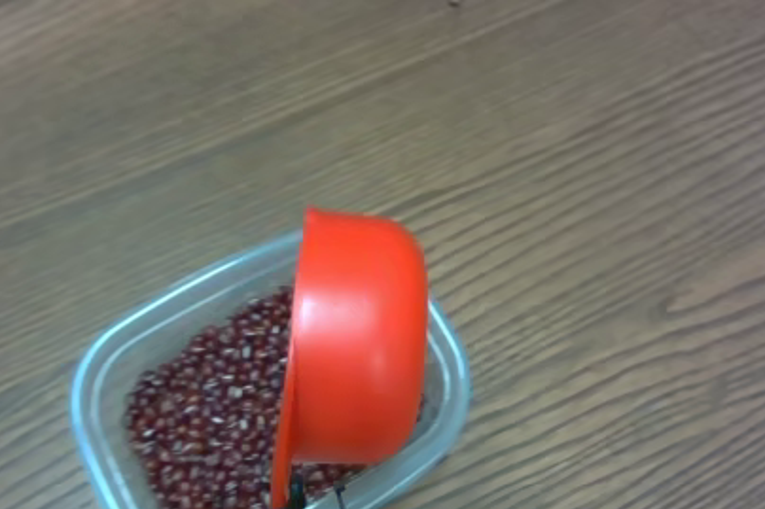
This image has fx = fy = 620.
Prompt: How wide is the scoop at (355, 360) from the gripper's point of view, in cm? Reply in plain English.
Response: To grasp the scoop at (355, 360), the gripper must open about 2.8 centimetres.

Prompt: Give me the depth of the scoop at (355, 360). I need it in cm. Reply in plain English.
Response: The scoop at (355, 360) is at a depth of 11.9 centimetres.

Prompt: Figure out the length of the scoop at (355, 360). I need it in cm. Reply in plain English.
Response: From one end to the other, the scoop at (355, 360) is roughly 5.3 centimetres.

